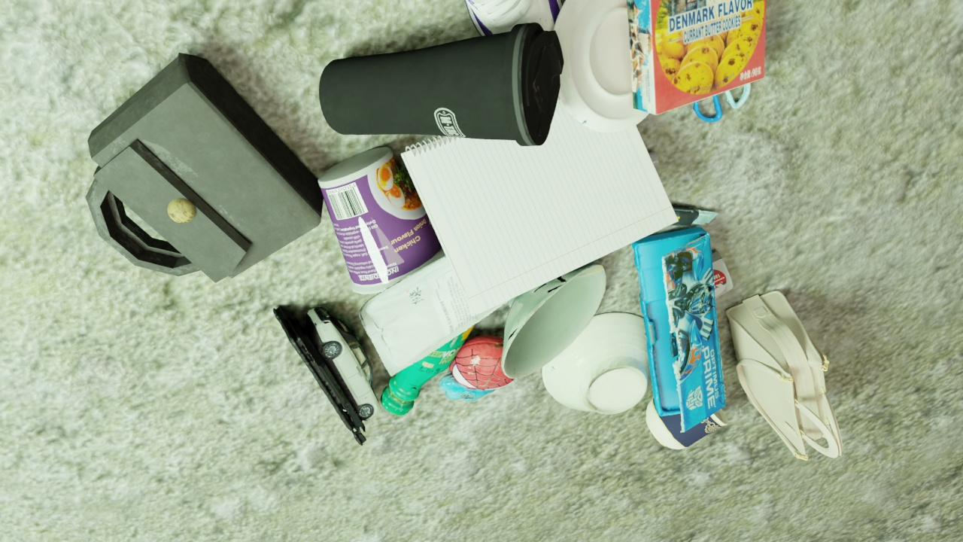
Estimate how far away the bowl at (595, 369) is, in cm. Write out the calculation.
Edges: (541, 369), (648, 369)
Actual size across the view ≈ 14.6 cm
Apparent size = 648 - 541 = 107 px
Focal length ≈ 690 px
Depth = focal length × actual size / apparent size = 690 × 14.6 / 107 = 94.1 cm
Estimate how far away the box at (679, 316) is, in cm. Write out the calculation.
Edges: (670, 231), (695, 425)
Actual size across the view ≈ 24.2 cm
Apparent size = √((695 - 670)² + (425 - 231)²) = 196 px
Depth = focal length × actual size / apparent size = 690 × 24.2 / 196 = 85.2 cm
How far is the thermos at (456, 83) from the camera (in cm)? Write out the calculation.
Edges: (322, 71), (560, 86)
Actual size across the view ≈ 22.2 cm
Apparent size = √((560 - 322)² + (86 - 71)²) = 238 px
Depth = focal length × actual size / apparent size = 690 × 22.2 / 238 = 64.4 cm
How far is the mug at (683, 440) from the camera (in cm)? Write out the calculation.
Edges: (645, 413), (726, 424)
Actual size across the view ≈ 11.7 cm
Apparent size = √((726 - 645)² + (424 - 413)²) = 82 px
Depth = focal length × actual size / apparent size = 690 × 11.7 / 82 = 98.5 cm
